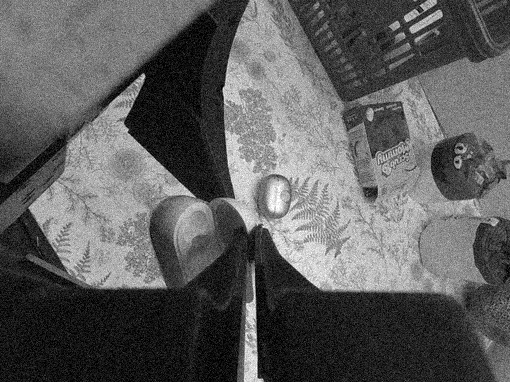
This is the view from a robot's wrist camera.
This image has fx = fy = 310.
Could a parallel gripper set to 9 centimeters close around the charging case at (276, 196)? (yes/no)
yes
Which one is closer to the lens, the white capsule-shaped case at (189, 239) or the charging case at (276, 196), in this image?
the white capsule-shaped case
